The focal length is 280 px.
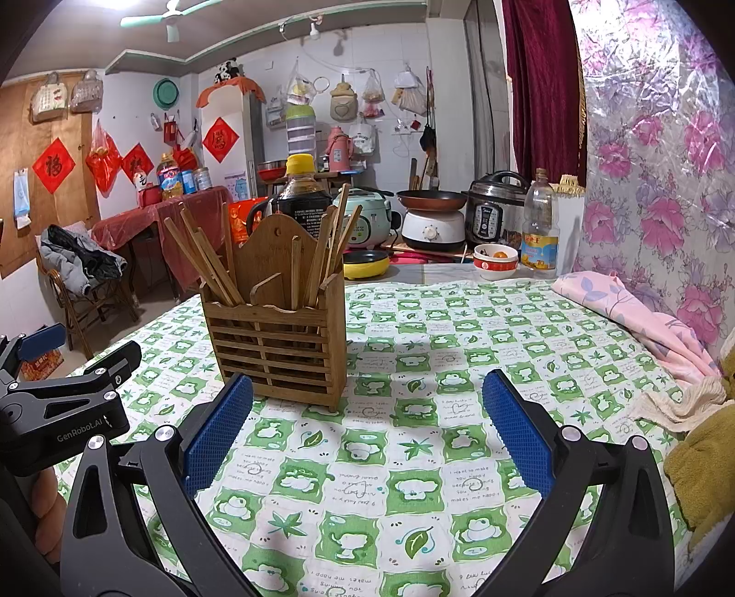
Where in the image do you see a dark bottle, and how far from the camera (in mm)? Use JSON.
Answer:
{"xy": [301, 193], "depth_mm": 297}

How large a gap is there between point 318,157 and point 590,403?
2.378m

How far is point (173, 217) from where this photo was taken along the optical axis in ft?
4.671

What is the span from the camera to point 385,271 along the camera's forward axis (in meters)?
0.772

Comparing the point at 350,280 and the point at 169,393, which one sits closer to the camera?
the point at 169,393

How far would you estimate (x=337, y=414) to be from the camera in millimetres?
277

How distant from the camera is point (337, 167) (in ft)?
6.668

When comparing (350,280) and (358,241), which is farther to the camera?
(358,241)

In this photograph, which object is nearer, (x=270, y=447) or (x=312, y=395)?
(x=270, y=447)

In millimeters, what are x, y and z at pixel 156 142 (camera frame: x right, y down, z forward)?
(-2136, -1528, 1947)

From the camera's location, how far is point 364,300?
564 mm

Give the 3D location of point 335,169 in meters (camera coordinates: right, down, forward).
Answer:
(-0.258, -0.965, 2.044)

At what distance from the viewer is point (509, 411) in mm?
78

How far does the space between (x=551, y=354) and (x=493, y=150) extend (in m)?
2.150

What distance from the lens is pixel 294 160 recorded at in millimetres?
298

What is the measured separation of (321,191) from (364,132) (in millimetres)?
2202

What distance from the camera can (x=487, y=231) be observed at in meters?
0.861

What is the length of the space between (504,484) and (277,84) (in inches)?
118.75
